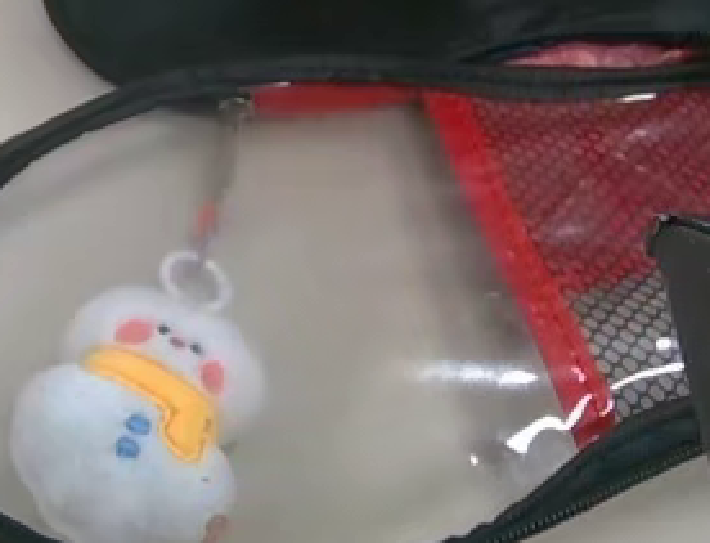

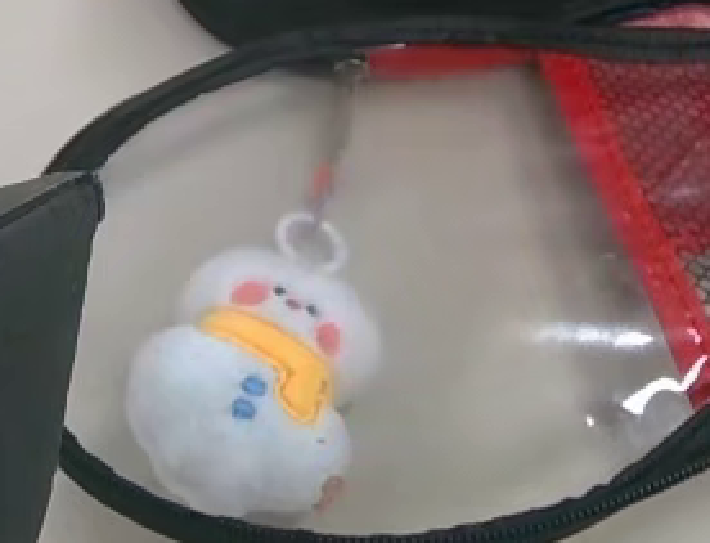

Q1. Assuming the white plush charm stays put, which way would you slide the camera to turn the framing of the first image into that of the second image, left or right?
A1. left

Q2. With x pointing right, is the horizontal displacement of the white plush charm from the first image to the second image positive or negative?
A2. positive

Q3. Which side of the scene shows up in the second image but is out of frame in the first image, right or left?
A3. left

